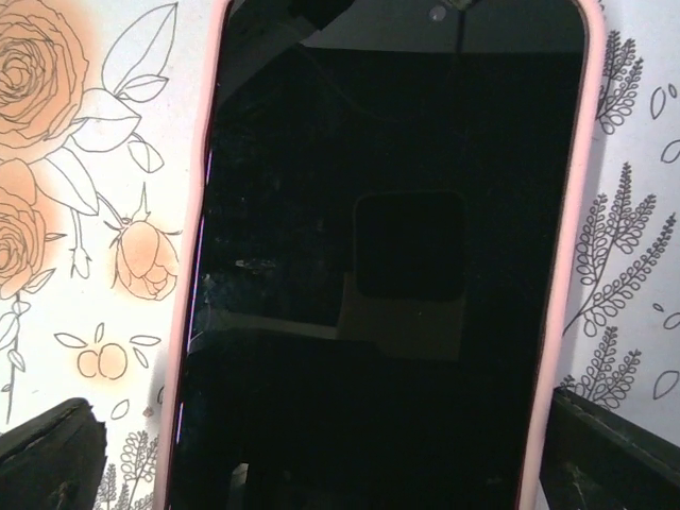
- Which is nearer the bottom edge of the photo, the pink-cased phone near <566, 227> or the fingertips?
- The fingertips
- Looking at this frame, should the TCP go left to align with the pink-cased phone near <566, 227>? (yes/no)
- No
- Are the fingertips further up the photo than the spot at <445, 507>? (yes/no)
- Yes
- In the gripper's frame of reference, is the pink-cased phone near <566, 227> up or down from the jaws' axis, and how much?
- 0.038 m up
